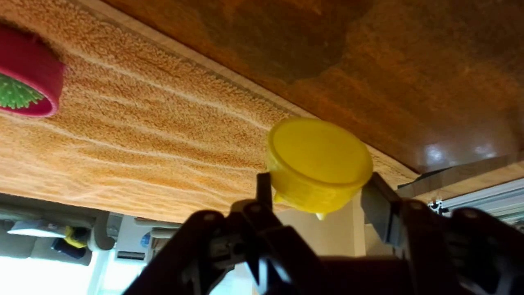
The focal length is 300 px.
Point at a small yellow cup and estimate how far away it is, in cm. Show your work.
Position in the image: (321, 156)
Edge pixels: (266, 147), (362, 186)
Span in the image = √((362 - 266)² + (186 - 147)²) = 104 px
True span ≈ 5.1 cm
Distance = focal length × true span / span in the image = 300 × 5.1 / 104 = 14.7 cm
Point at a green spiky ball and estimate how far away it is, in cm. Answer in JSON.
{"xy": [16, 93], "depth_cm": 18.7}
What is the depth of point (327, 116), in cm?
24.7
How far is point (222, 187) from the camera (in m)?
0.443
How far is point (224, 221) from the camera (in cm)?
12.0
